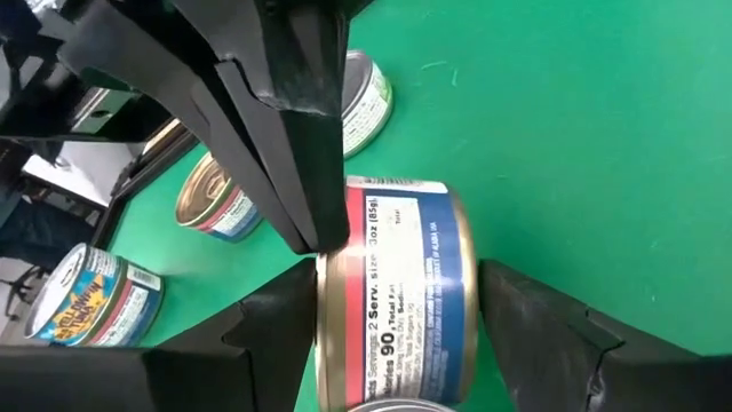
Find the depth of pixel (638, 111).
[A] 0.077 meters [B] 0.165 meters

[B]

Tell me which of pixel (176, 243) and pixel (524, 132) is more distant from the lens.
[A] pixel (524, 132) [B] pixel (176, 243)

[B]

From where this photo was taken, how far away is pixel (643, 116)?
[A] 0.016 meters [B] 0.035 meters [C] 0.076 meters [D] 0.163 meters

[D]

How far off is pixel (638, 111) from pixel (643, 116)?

0.003 meters

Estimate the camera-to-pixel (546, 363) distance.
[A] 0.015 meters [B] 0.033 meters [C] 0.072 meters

[C]

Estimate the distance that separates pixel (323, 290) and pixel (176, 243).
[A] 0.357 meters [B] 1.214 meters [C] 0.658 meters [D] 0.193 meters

[A]

